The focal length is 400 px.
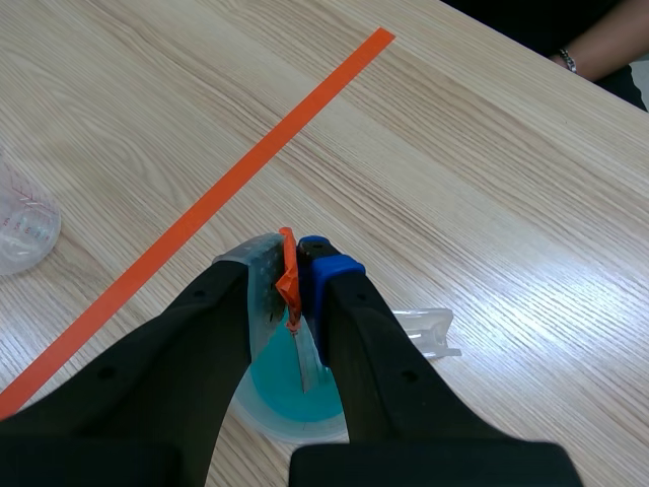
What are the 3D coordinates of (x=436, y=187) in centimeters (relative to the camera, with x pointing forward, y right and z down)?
(32.7, 8.7, -4.5)

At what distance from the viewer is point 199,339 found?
0.261 ft

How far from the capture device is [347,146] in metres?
0.344

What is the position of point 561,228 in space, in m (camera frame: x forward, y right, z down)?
(0.309, 0.181, -0.010)

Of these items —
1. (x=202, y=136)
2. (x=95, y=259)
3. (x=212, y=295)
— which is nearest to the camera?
(x=212, y=295)

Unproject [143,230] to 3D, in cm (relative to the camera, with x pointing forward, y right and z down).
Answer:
(33.1, -15.7, -0.9)

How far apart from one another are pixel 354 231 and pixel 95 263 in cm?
21.4

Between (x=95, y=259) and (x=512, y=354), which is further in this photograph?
(x=95, y=259)

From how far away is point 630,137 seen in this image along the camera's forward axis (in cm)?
32.9

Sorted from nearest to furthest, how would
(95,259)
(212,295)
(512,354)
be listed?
1. (212,295)
2. (512,354)
3. (95,259)

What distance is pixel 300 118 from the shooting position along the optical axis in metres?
0.357

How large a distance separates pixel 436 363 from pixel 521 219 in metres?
0.133

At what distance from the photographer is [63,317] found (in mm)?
310

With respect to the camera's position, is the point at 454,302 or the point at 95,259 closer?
the point at 454,302

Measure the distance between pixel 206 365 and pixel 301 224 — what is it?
0.243 metres

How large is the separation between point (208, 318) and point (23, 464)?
4.0 centimetres

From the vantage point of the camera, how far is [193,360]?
0.255 feet

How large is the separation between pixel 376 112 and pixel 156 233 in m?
0.217

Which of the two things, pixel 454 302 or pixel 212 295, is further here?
pixel 454 302

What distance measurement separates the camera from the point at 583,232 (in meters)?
0.307

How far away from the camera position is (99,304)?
1.021 ft

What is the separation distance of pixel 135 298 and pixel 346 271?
0.266 metres

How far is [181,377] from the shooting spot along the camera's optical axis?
0.243ft
